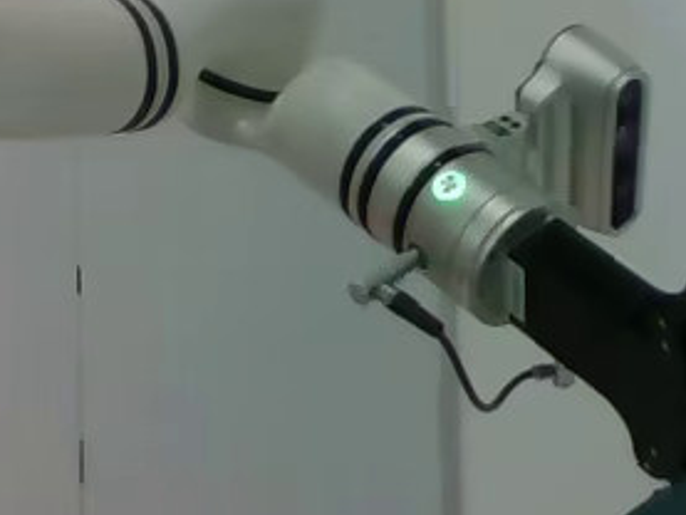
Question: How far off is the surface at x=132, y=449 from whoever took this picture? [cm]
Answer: 152.6 centimeters

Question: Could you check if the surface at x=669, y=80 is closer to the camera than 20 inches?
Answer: No

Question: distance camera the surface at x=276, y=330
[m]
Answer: 1.556 meters

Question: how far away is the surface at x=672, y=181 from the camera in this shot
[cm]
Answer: 109.9 centimeters

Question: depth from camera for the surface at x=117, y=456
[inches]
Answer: 60.0 inches

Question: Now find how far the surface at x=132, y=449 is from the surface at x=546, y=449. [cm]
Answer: 43.4 centimeters

